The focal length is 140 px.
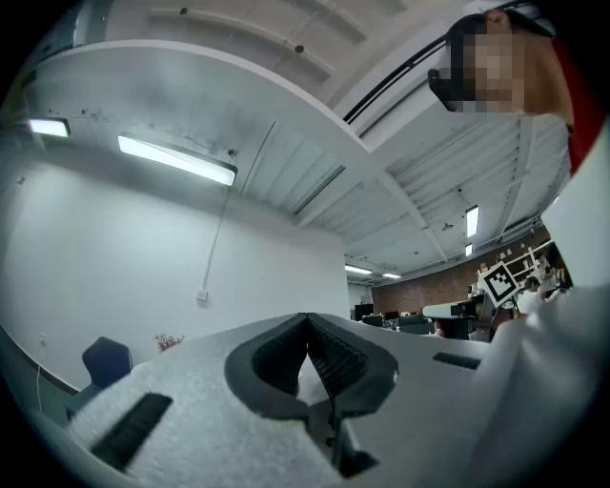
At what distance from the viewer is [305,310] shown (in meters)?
1.665

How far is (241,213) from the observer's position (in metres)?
1.673

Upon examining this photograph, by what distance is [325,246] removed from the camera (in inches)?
91.19

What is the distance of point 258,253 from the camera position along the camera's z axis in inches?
63.48

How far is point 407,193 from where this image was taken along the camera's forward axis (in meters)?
1.701

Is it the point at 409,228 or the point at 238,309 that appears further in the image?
the point at 409,228

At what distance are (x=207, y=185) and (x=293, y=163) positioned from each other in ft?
3.606

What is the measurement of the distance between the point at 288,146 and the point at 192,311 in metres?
1.758

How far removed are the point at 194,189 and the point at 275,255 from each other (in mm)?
1284

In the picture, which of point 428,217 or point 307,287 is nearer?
point 307,287

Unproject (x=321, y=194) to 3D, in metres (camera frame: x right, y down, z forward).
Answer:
(0.226, -0.610, 1.799)

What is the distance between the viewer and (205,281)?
117.7 centimetres

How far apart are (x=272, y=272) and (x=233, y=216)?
0.797m

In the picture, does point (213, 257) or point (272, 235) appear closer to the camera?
point (213, 257)

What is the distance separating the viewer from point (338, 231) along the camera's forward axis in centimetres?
262.4

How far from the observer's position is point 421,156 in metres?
1.197

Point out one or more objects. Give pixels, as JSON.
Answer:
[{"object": "blue chair", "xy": [105, 362]}]

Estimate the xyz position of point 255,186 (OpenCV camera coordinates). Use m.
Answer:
(-0.597, -0.691, 1.666)
